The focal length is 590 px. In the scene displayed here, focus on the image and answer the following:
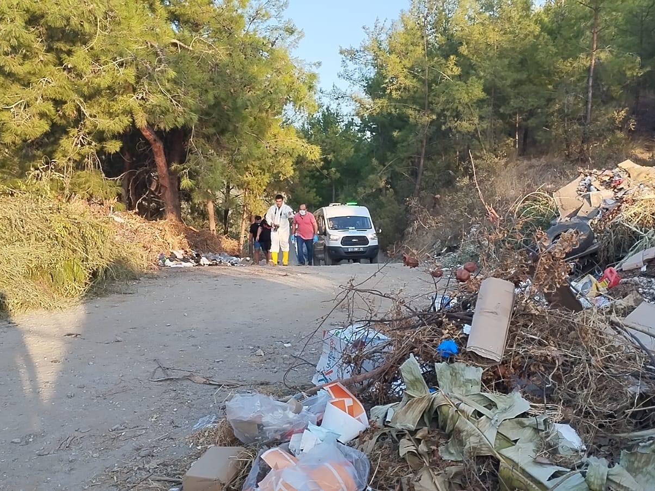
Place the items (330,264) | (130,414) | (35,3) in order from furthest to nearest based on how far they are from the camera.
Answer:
(330,264)
(35,3)
(130,414)

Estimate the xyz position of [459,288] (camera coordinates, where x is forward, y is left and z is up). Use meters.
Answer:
(3.81, -0.85, -0.28)

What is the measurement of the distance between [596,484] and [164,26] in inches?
594

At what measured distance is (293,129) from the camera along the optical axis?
66.3 feet

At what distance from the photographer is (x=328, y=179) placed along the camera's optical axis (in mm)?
34625

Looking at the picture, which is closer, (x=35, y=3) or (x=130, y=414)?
(x=130, y=414)

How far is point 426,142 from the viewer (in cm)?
2677

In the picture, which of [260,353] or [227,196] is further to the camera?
[227,196]

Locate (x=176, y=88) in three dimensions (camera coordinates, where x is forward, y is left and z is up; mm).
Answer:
(13723, 3525, 3665)

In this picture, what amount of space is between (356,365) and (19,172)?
46.9 feet

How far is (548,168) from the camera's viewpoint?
20676 mm

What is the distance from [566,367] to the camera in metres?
3.21

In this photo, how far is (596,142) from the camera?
72.4 ft

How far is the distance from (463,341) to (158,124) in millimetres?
12311

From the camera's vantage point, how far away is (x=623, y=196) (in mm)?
10081

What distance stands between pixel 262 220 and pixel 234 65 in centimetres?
400

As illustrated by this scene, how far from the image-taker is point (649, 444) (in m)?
2.63

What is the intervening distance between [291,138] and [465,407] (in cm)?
1664

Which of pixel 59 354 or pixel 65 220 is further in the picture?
pixel 65 220

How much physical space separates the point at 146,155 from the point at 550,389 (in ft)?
56.6

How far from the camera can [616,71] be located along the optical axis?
20584 millimetres

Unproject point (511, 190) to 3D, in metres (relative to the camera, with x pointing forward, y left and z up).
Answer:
(15.72, -4.91, 1.48)

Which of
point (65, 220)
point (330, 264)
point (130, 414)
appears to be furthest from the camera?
point (330, 264)
